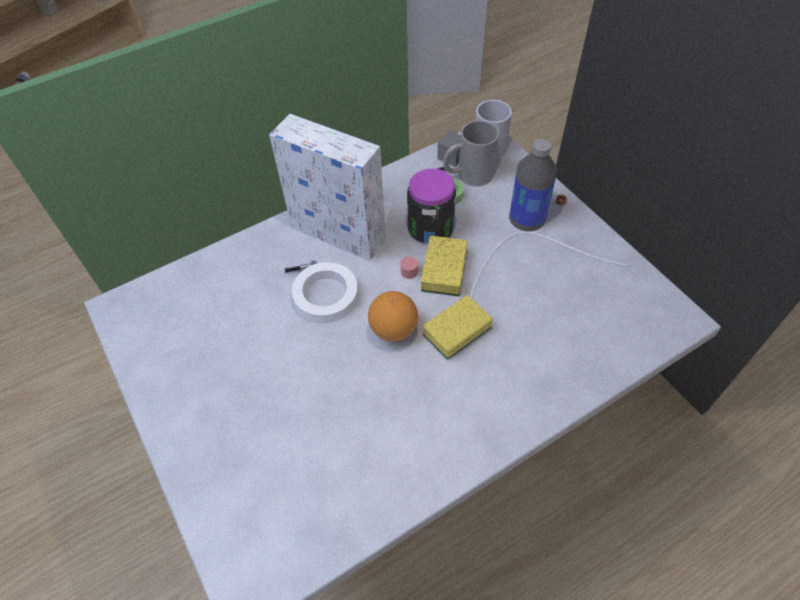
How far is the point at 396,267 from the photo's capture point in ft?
3.759

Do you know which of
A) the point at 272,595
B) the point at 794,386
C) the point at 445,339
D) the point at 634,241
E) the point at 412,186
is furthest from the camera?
the point at 794,386

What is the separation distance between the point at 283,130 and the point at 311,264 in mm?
236

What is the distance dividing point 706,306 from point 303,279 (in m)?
0.907

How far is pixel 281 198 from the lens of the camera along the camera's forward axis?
169.2cm

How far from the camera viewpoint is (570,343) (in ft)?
3.433

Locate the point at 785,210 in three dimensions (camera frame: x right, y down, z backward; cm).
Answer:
(68.6, -15.9, -114.6)

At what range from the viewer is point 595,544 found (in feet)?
4.757

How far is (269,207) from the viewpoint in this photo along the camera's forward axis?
169.1 cm

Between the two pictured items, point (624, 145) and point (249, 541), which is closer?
point (249, 541)

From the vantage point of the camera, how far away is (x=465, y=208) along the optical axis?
1224mm

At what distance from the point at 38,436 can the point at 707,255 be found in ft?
5.410

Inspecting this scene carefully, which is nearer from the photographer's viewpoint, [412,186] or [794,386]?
[412,186]

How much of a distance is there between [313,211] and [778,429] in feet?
4.194

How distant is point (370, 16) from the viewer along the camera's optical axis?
1447 millimetres

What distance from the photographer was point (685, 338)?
3.433 feet

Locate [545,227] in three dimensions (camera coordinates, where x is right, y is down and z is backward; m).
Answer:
(0.269, -0.134, -1.191)
